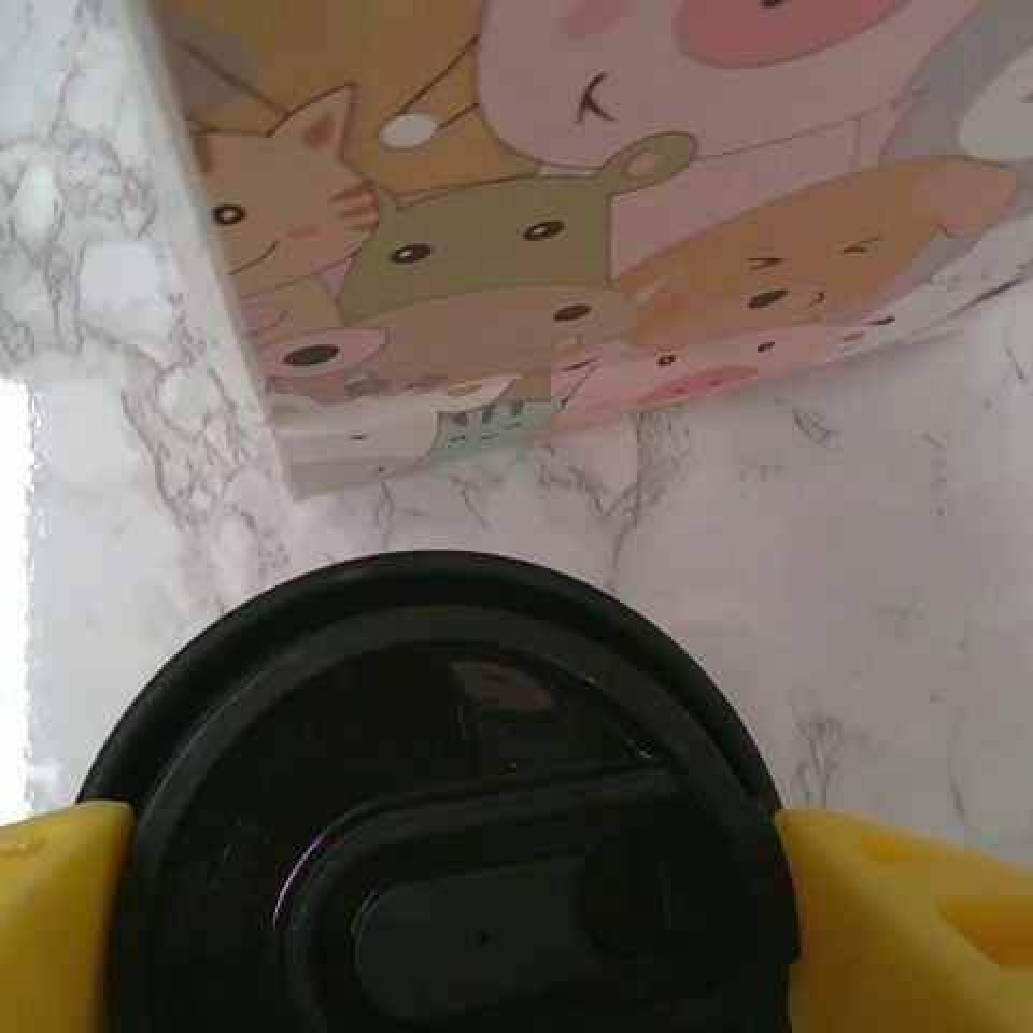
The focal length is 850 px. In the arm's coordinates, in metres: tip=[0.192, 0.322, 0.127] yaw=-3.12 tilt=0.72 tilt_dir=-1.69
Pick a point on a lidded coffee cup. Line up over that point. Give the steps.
Lidded coffee cup: at (448, 752)
Where the gripper would land: (451, 845)
Gap right in the image ≈ 0.000 m
Gap up in the image ≈ 0.010 m
Image right, in the arm's axes = (cos(yaw), sin(yaw)) = (cos(-3.12), sin(-3.12)) = (-1.000, -0.022)
Image up, in the arm's axes = (-sin(yaw), cos(yaw)) = (0.022, -1.000)
Move = gap right · image right + gap up · image up = 0.000 · (-1.000, -0.022) + 0.010 · (0.022, -1.000) = (0.000, -0.010) m
Target = tip + move = (0.192, 0.322) + (0.000, -0.010) = (0.192, 0.312) m
Length of the move = √(0.000² + (-0.010)²) = 0.010 m
Lined up already (within 0.02 m)? 0.010 < 0.02, so yes
